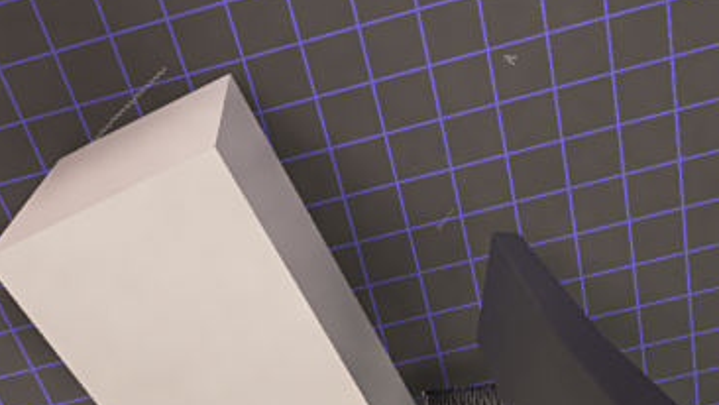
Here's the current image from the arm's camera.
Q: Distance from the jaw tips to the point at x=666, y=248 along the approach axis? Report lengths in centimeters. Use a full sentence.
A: To be level with the point at x=666, y=248, the gripper must still advance 1.1 centimeters.
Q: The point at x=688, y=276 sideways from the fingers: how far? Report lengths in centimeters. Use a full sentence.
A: Laterally, the point at x=688, y=276 lies away from the gripper tips by 8.7 centimeters right.
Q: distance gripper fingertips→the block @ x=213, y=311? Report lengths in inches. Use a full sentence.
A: The Euclidean distance from the gripper fingertips to the block @ x=213, y=311 is 1.0 inches.
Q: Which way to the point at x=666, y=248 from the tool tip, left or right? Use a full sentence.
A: From the hand's current position, the point at x=666, y=248 is to the right.
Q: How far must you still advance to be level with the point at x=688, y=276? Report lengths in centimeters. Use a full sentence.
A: The remaining forward travel before the fingers are even with the point at x=688, y=276 is 1.1 centimeters.
